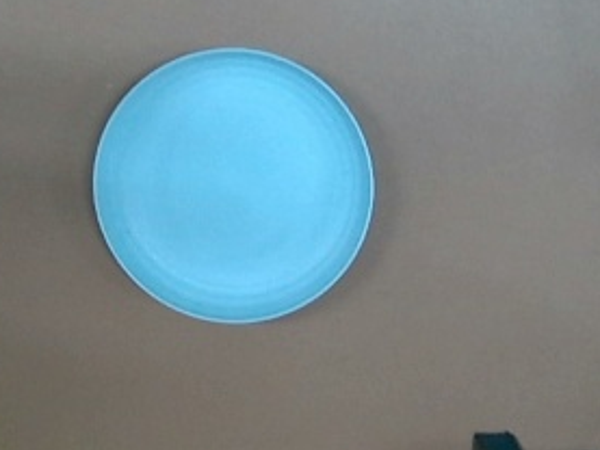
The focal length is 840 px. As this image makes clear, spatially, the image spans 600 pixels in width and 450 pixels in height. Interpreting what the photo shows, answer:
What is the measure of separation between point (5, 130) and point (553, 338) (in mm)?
443

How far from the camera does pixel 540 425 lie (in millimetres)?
670

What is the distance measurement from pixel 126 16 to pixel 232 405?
1.014 feet

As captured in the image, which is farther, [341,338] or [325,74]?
[341,338]

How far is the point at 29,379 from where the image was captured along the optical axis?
0.66 m

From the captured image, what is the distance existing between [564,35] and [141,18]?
12.06 inches

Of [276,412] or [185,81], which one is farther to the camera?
[276,412]

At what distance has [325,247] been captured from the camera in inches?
24.65

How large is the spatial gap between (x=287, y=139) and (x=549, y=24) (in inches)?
8.14

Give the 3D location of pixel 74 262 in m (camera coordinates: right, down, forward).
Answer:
(-0.172, 0.028, 0.641)

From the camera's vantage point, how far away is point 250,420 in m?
0.67

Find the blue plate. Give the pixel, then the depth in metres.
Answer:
[230, 187], 0.620 metres

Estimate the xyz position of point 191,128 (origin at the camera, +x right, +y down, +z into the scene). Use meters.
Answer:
(-0.079, -0.071, 0.609)

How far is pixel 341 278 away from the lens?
643 mm

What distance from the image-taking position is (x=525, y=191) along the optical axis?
62.6cm

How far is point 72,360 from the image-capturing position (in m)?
0.66

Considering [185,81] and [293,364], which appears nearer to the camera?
[185,81]

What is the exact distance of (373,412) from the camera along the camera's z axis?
66.8 cm
